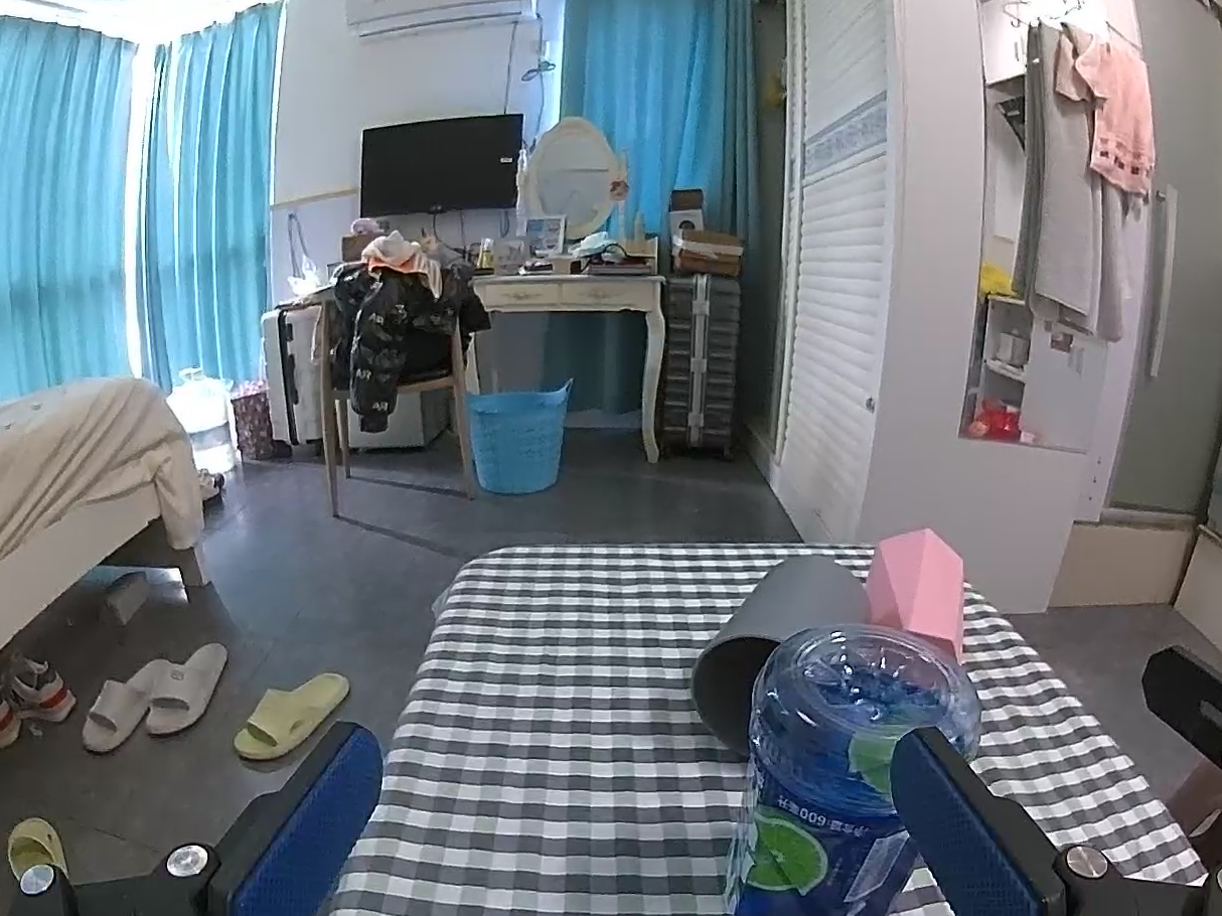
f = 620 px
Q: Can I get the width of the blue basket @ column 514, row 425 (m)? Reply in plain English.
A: The breadth of the blue basket @ column 514, row 425 is about 0.300 m.
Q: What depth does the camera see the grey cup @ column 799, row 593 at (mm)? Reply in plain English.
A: Along the camera's viewing axis, the grey cup @ column 799, row 593 is 294 mm out.
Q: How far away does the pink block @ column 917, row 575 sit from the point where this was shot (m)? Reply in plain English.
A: The depth of the pink block @ column 917, row 575 is 0.332 m.
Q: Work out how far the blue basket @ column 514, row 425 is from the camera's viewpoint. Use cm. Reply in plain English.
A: The blue basket @ column 514, row 425 appears at a camera distance of 187.7 cm.
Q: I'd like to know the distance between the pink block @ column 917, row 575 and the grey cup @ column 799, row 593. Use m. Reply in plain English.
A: The vector from the pink block @ column 917, row 575 to the grey cup @ column 799, row 593 has a length of 0.091 m.
